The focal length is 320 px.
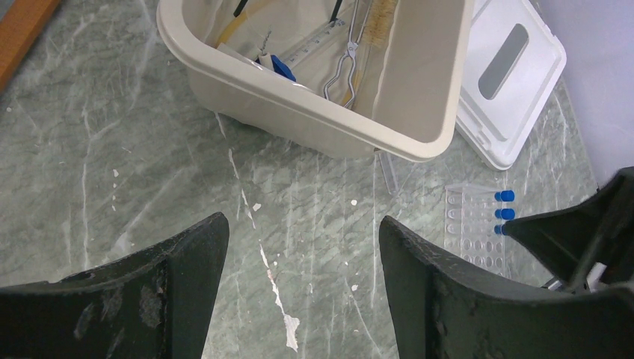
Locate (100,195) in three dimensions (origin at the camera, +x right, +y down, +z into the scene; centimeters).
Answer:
(-18.5, 1.2, 27.4)

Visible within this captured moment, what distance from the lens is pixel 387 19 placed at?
359mm

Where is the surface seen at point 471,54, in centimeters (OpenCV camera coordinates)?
(22.1, -18.0, 45.6)

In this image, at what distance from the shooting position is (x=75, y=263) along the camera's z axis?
26.2cm

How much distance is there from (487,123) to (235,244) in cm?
37.6

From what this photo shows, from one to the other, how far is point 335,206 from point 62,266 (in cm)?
25.3

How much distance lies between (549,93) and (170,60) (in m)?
0.56

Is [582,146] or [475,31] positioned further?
[582,146]

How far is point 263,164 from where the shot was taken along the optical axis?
334 millimetres

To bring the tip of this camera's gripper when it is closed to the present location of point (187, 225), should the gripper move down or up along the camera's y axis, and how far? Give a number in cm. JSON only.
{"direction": "down", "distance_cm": 2.3}

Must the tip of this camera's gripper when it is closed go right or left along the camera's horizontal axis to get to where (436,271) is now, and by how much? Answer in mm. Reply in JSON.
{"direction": "right", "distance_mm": 37}

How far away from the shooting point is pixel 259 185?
1.083 ft

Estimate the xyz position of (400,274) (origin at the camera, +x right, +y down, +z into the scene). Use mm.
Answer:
(29, 32, 111)

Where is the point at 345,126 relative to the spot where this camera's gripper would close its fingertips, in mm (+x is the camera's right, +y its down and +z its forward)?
(25, -54, 62)

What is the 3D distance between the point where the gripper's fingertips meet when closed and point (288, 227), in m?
0.19

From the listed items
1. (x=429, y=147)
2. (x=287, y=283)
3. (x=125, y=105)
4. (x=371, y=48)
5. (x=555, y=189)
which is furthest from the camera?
(x=555, y=189)

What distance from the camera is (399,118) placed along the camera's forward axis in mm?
300

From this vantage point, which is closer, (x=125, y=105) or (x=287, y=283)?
(x=125, y=105)

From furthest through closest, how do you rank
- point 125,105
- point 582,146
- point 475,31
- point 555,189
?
point 582,146, point 555,189, point 475,31, point 125,105

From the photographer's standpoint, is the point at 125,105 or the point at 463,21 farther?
the point at 125,105

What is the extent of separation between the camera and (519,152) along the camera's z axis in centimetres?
49.9

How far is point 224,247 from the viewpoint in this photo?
14.3 centimetres

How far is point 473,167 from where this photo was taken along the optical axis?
453mm

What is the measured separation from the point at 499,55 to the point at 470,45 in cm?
5.8

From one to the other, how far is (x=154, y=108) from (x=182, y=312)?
253 millimetres

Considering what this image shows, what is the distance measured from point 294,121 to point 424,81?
0.12m

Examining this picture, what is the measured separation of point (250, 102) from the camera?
0.24 m
